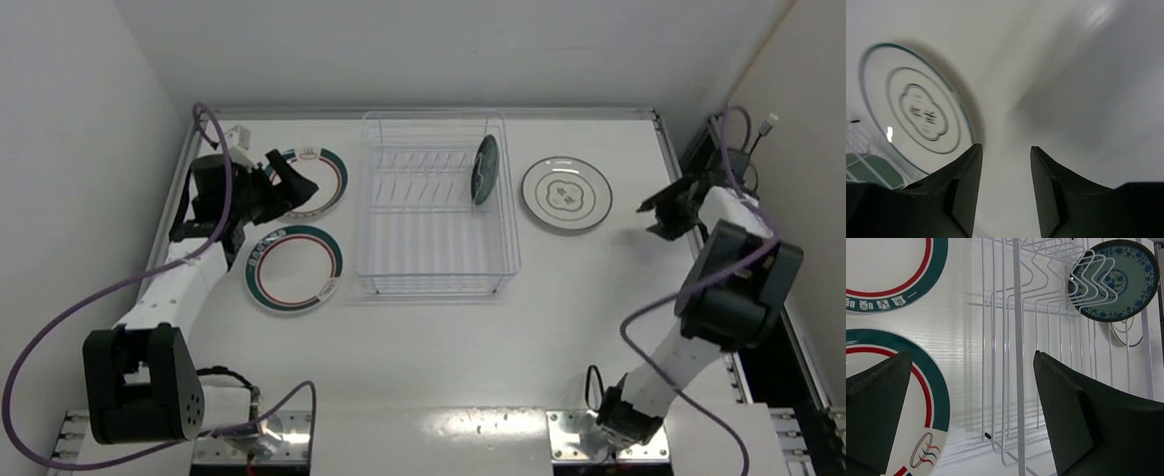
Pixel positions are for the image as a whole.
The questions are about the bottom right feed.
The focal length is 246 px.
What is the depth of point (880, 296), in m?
0.28
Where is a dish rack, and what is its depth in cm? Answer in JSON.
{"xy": [1016, 301], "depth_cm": 26.7}
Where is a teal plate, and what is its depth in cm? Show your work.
Pixel: (1120, 280)
Opposite edges: (1105, 241), (1122, 320)
Size in the image = √((1122 - 1105)² + (320 - 241)²) = 81 px
True size ≈ 14.3 cm
Distance = focal length · true size / size in the image = 246 · 14.3 / 81 = 43.4 cm
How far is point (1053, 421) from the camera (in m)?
0.11
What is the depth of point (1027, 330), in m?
0.42
